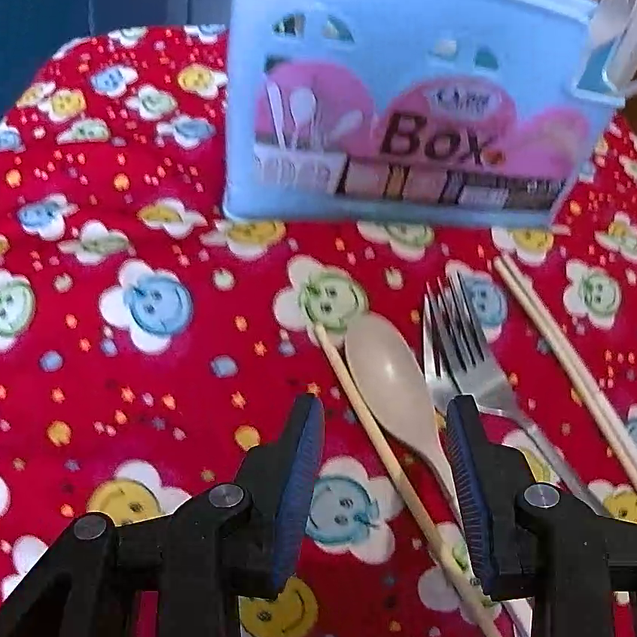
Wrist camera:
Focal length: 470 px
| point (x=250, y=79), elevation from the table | 77mm |
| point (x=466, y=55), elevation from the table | 103mm |
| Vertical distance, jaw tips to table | 44mm |
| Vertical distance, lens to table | 164mm |
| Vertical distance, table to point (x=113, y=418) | 0mm |
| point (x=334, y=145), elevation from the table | 50mm |
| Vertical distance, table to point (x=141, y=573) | 77mm |
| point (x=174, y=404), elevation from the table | 0mm |
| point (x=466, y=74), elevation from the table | 94mm |
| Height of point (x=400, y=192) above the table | 27mm |
